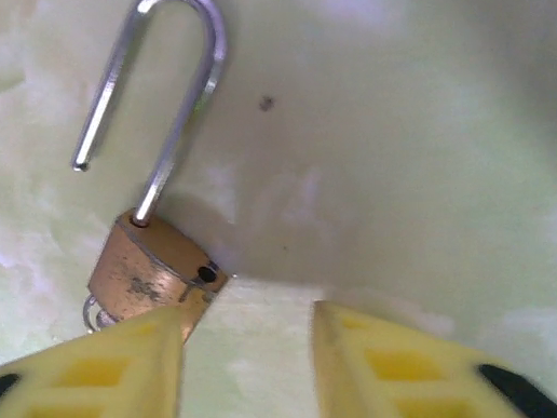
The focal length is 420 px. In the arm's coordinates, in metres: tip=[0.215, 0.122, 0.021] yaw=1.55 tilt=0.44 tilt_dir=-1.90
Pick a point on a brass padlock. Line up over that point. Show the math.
Brass padlock: at (151, 267)
Where the gripper would land: (265, 296)
Gap right in the image ≈ -0.022 m
Gap up in the image ≈ 0.011 m
Image right, in the arm's axes = (cos(yaw), sin(yaw)) = (cos(1.55), sin(1.55)) = (0.021, 1.000)
Image up, in the arm's axes = (-sin(yaw), cos(yaw)) = (-1.000, 0.021)
Move = gap right × image right + gap up × image up = -0.022 × (0.021, 1.000) + 0.011 × (-1.000, 0.021) = (-0.011, -0.022) m
Target = tip + move = (0.215, 0.122) + (-0.011, -0.022) = (0.204, 0.100) m
Distance to move = √((-0.011)² + (-0.022)²) = 0.025 m
Lined up to begin with (within 0.02 m)? 0.025 ≥ 0.02, so no
